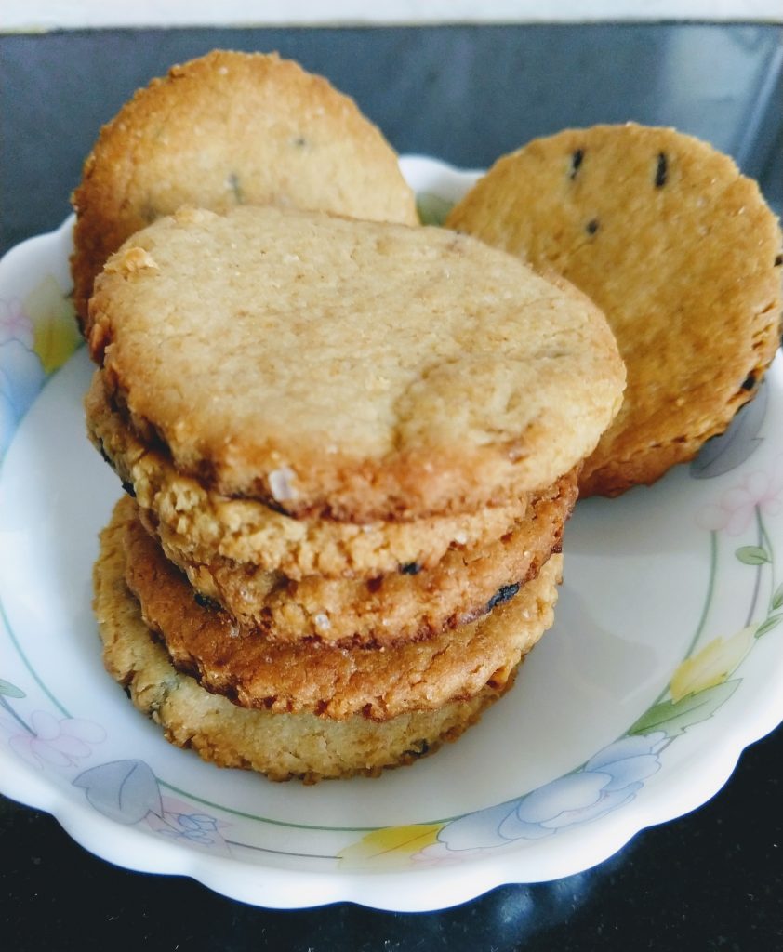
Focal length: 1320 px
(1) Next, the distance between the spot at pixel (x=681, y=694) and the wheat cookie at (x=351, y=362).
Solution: 2.3 inches
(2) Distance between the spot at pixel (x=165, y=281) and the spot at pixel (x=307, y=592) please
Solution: 1.7 inches
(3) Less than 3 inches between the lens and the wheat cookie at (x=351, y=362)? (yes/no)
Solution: no
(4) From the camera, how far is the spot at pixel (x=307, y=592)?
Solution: 5.7 inches
